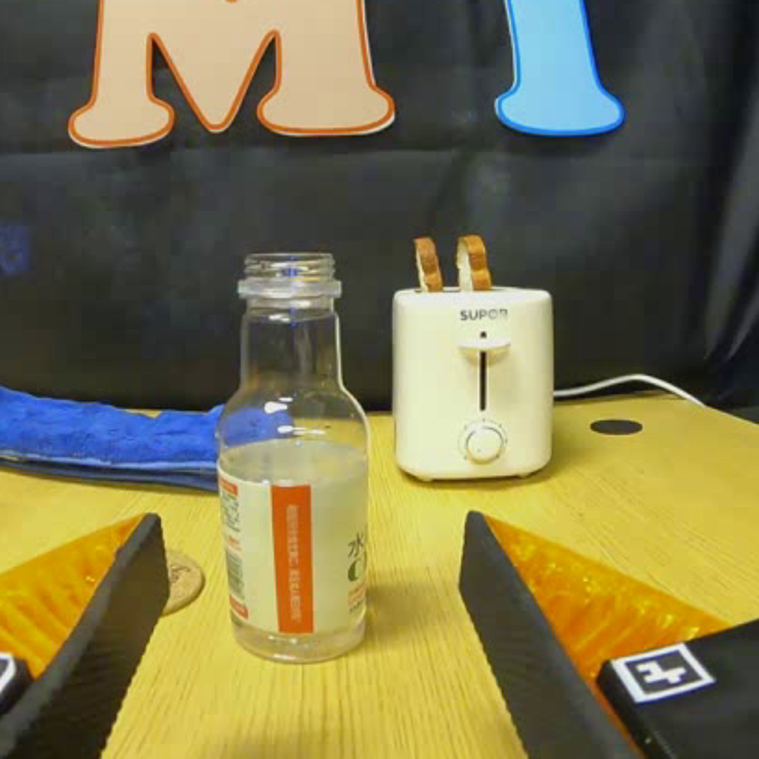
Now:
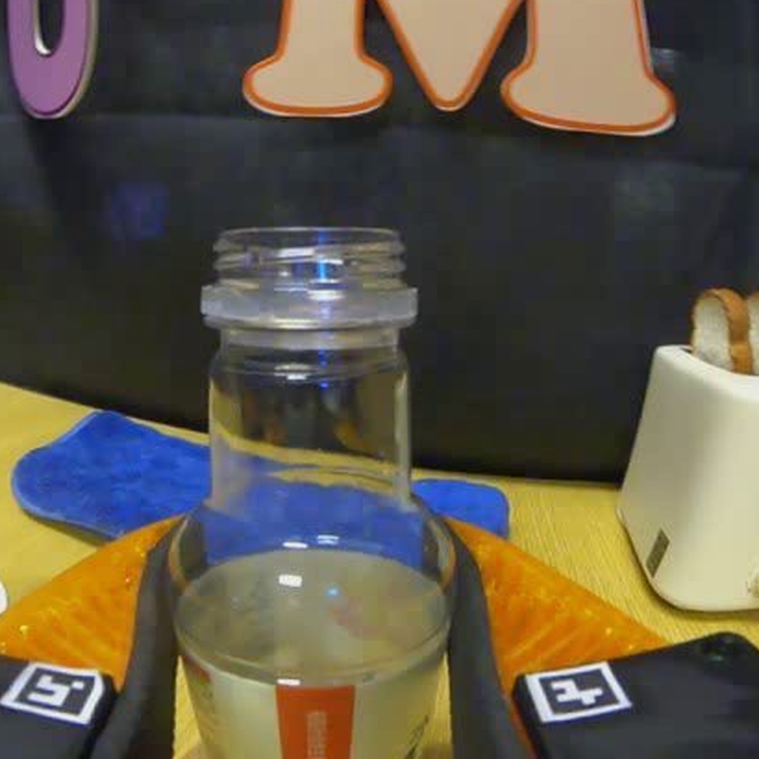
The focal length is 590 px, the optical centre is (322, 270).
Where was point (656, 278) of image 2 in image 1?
[388, 241]
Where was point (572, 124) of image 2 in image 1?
[312, 131]
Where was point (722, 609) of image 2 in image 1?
[453, 478]
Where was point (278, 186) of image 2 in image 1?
[101, 201]
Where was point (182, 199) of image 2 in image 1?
[33, 216]
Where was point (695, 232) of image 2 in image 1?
[418, 202]
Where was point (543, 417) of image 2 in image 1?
hidden
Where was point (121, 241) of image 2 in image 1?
out of view
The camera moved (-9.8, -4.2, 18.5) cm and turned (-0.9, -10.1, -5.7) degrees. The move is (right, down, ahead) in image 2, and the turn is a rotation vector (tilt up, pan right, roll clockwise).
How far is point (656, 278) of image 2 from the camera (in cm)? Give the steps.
Match in image 1: (388, 241)
Lens distortion: too large to triangulate
Depth by eye ≈ 46.0 cm
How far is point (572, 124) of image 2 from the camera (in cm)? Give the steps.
Match in image 1: (312, 131)
Lens distortion: too large to triangulate
Depth by eye ≈ 46.1 cm
